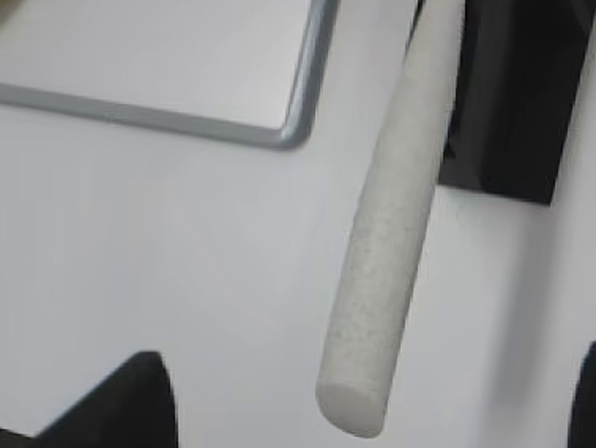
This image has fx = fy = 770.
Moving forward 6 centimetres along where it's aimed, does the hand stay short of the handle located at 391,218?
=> Yes
